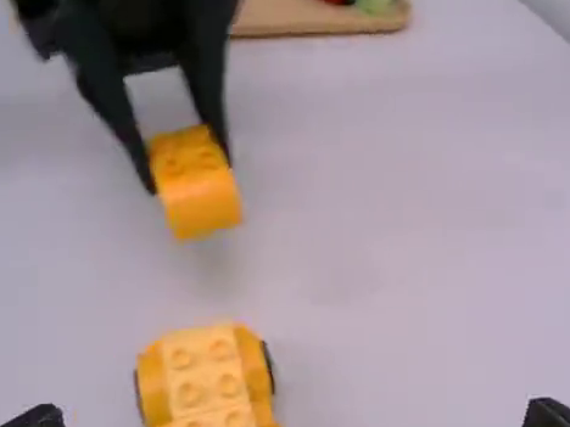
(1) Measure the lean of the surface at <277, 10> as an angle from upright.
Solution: about 89°
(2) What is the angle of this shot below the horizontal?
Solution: about 47°
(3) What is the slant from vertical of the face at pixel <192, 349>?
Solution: about 81°
